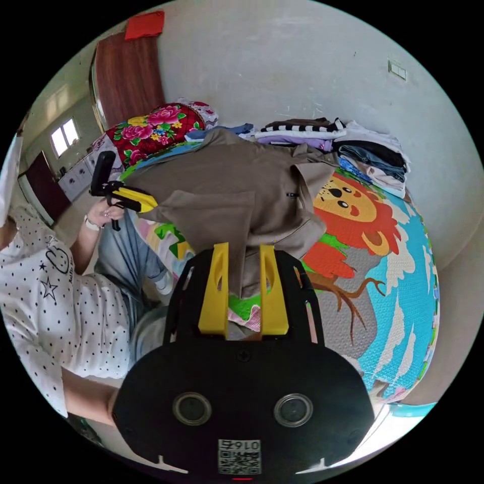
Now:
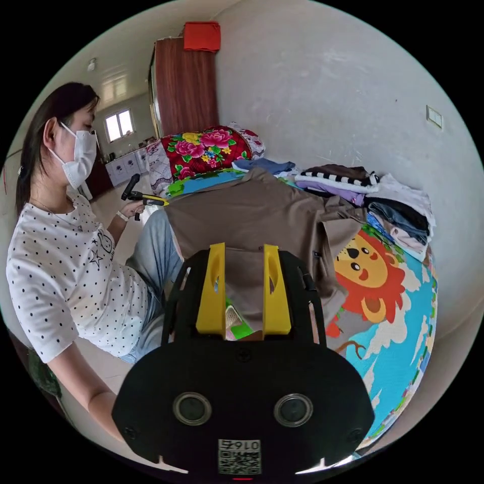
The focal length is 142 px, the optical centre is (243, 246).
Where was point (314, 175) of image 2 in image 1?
[275, 129]
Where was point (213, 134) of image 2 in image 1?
[160, 112]
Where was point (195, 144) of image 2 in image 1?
[142, 126]
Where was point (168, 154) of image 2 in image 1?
[115, 143]
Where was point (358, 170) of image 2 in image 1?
[320, 121]
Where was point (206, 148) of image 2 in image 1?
[155, 127]
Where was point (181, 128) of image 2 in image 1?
[126, 116]
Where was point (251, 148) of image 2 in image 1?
[203, 118]
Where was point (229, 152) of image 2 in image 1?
[180, 126]
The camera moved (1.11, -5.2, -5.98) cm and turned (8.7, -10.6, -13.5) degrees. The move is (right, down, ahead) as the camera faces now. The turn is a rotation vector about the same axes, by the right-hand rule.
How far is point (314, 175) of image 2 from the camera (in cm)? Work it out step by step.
In image 1: (275, 129)
Lens distortion: too large to triangulate
Depth ~ 61.6 cm
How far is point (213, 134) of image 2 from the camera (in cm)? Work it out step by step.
In image 1: (160, 112)
Lens distortion: too large to triangulate
Depth ~ 96.9 cm
